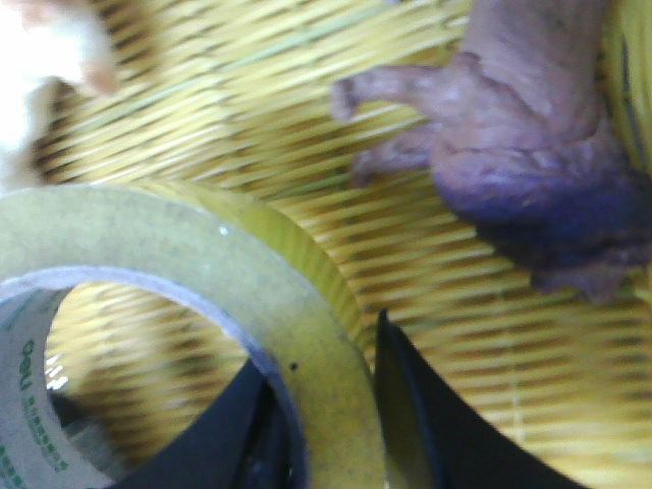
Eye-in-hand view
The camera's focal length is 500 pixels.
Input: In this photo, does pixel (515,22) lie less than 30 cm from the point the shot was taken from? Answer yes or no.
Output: yes
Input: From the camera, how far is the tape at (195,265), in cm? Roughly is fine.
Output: 9
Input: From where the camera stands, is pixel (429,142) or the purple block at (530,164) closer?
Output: purple block at (530,164)
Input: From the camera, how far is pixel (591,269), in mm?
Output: 112
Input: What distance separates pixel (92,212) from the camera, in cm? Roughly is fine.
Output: 9
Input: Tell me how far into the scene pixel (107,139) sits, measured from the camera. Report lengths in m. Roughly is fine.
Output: 0.18
